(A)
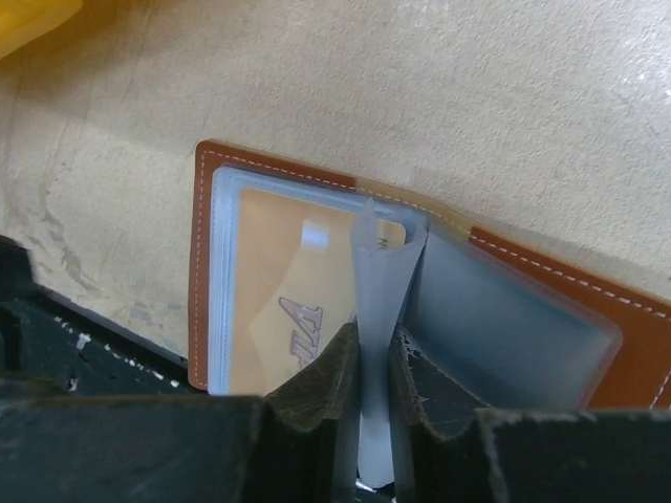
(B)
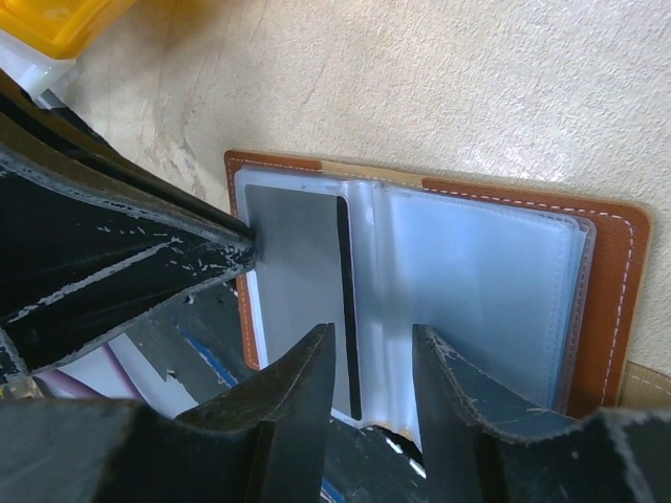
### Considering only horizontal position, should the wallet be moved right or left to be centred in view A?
left

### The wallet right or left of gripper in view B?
right

